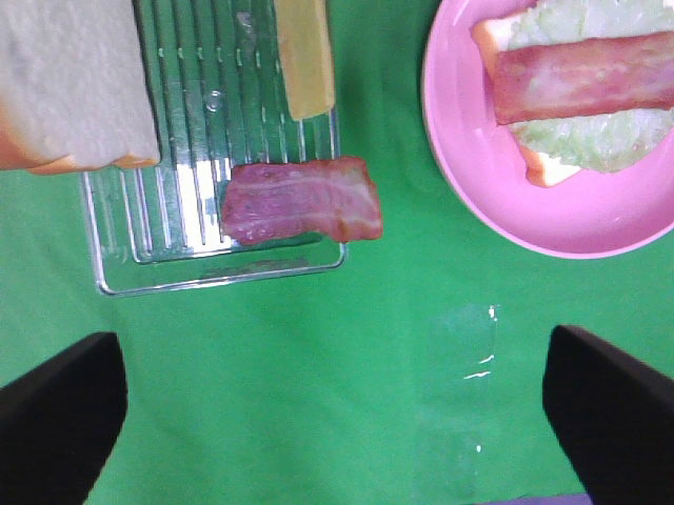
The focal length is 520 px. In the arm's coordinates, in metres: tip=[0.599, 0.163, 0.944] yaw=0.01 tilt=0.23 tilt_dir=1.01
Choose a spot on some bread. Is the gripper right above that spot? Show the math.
Bread: at (76, 109)
Where the gripper would land: (288, 225)
Gap right in the picture ≈ -0.093 m
Gap up in the picture ≈ 0.061 m
Picture right, in the arm's axes = (cos(yaw), sin(yaw)) = (cos(0.01), sin(0.01)) = (1.000, 0.010)
Picture up, in the arm's axes = (-sin(yaw), cos(yaw)) = (-0.010, 1.000)
Move = gap right * picture right + gap up * picture up = -0.093 * (1.000, 0.010) + 0.061 * (-0.010, 1.000) = (-0.094, 0.060) m
New position = tip + move = (0.599, 0.163) + (-0.094, 0.060) = (0.505, 0.223) m
Length of the move = sqrt((-0.094)^2 + 0.060^2) = 0.112 m
Lined up (within 0.02 m)? 0.112 >= 0.02, so no
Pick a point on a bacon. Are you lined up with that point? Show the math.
Bacon: at (593, 76)
Where the gripper would land: (288, 225)
Gap right in the picture ≈ 0.176 m
Gap up in the picture ≈ 0.090 m
Picture right, in the arm's axes = (cos(yaw), sin(yaw)) = (cos(0.01), sin(0.01)) = (1.000, 0.010)
Picture up, in the arm's axes = (-sin(yaw), cos(yaw)) = (-0.010, 1.000)
Move = gap right * picture right + gap up * picture up = 0.176 * (1.000, 0.010) + 0.090 * (-0.010, 1.000) = (0.175, 0.092) m
New position = tip + move = (0.599, 0.163) + (0.175, 0.092) = (0.774, 0.255) m
Length of the move = sqrt(0.175^2 + 0.092^2) = 0.198 m
Lined up (within 0.02 m)? 0.198 >= 0.02, so no
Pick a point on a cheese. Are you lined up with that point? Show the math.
Cheese: at (305, 49)
Where the gripper would land: (288, 225)
Gap right in the picture ≈ 0.009 m
Gap up in the picture ≈ 0.099 m
Picture right, in the arm's axes = (cos(yaw), sin(yaw)) = (cos(0.01), sin(0.01)) = (1.000, 0.010)
Picture up, in the arm's axes = (-sin(yaw), cos(yaw)) = (-0.010, 1.000)
Move = gap right * picture right + gap up * picture up = 0.009 * (1.000, 0.010) + 0.099 * (-0.010, 1.000) = (0.008, 0.099) m
New position = tip + move = (0.599, 0.163) + (0.008, 0.099) = (0.607, 0.262) m
Length of the move = sqrt(0.008^2 + 0.099^2) = 0.099 m
Lined up (within 0.02 m)? 0.099 >= 0.02, so no
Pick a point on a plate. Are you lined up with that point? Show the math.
Plate: at (597, 215)
Where the gripper would land: (288, 225)
Gap right in the picture ≈ 0.203 m
Gap up in the picture ≈ 0.006 m
Picture right, in the arm's axes = (cos(yaw), sin(yaw)) = (cos(0.01), sin(0.01)) = (1.000, 0.010)
Picture up, in the arm's axes = (-sin(yaw), cos(yaw)) = (-0.010, 1.000)
Move = gap right * picture right + gap up * picture up = 0.203 * (1.000, 0.010) + 0.006 * (-0.010, 1.000) = (0.203, 0.008) m
New position = tip + move = (0.599, 0.163) + (0.203, 0.008) = (0.802, 0.171) m
Length of the move = sqrt(0.203^2 + 0.008^2) = 0.203 m
Lined up (within 0.02 m)? 0.203 >= 0.02, so no
